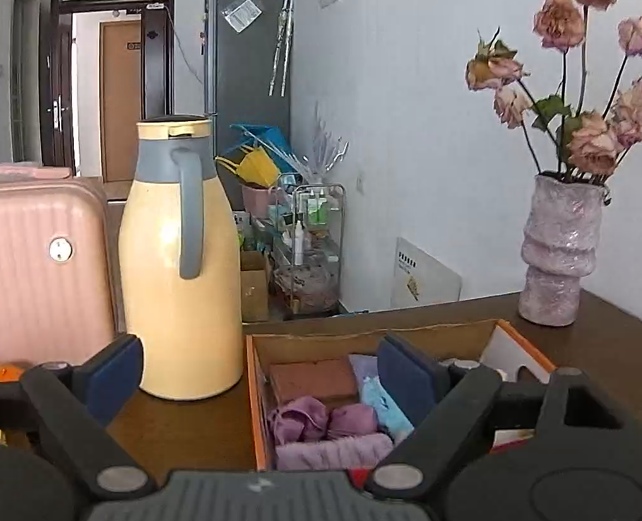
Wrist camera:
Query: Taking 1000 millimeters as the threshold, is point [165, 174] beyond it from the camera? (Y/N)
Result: N
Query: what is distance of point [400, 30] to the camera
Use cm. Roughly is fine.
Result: 156
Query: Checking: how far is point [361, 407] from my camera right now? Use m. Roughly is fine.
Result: 0.44
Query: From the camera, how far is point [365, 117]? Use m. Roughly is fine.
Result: 1.97
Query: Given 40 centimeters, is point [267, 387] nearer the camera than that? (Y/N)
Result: N
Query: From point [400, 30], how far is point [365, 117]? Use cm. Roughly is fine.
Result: 47
